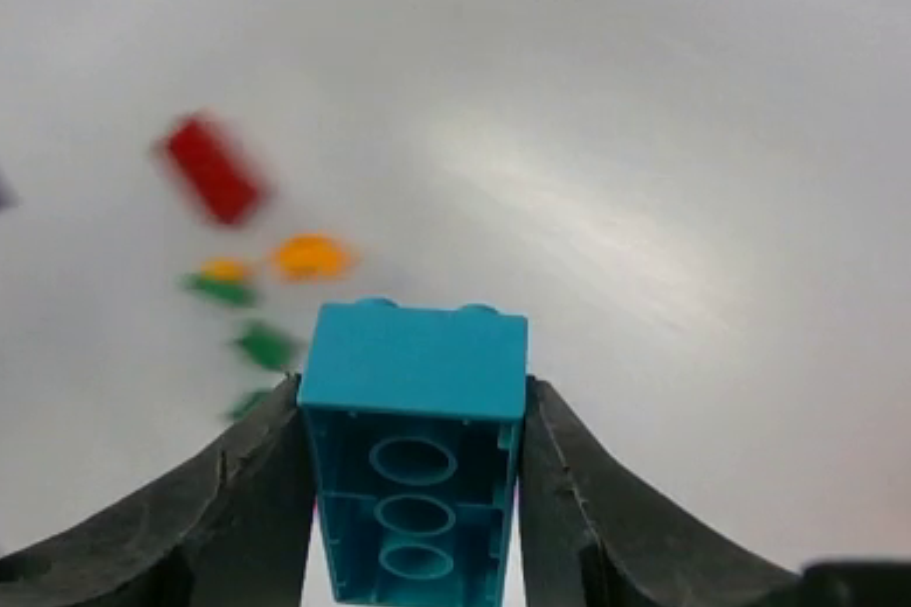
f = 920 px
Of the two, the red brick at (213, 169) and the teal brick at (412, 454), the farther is the red brick.
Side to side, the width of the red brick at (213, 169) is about 3.6 cm.
